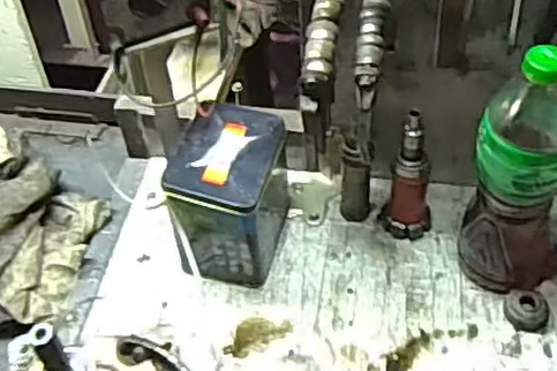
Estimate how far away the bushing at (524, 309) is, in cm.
66.6
